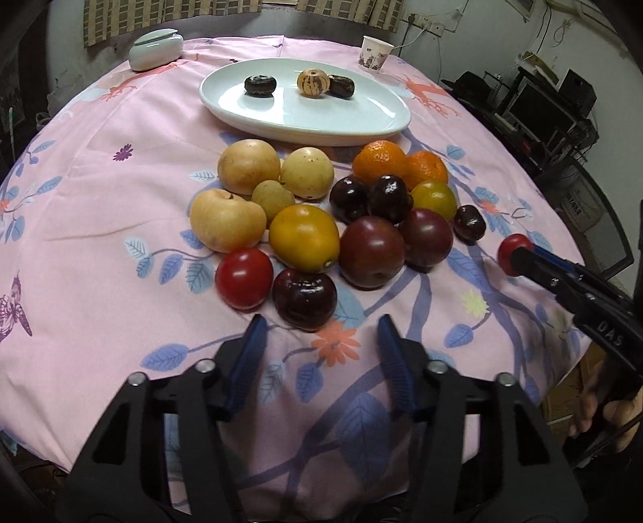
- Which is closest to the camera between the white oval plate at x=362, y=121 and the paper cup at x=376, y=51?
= white oval plate
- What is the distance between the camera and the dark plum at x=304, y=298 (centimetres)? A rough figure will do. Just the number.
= 11
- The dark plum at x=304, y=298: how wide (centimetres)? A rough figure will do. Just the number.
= 3
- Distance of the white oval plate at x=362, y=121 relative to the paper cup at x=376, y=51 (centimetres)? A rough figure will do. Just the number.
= 32
